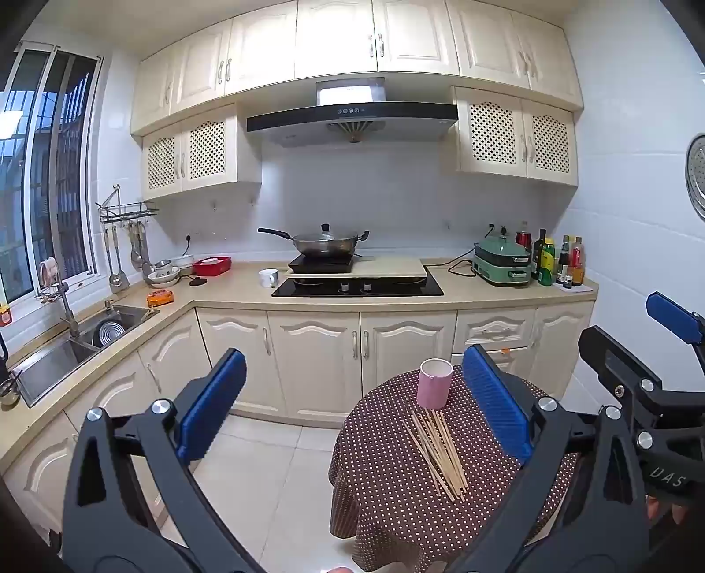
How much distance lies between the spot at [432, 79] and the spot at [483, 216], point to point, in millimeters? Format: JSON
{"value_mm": 847}
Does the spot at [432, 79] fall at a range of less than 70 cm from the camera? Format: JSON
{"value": false}
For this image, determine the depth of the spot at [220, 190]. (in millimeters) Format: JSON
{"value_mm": 1556}
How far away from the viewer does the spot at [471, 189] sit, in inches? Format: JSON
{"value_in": 56.5}
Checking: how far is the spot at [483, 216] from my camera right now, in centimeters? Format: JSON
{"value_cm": 146.9}
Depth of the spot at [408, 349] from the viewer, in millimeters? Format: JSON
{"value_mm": 1113}
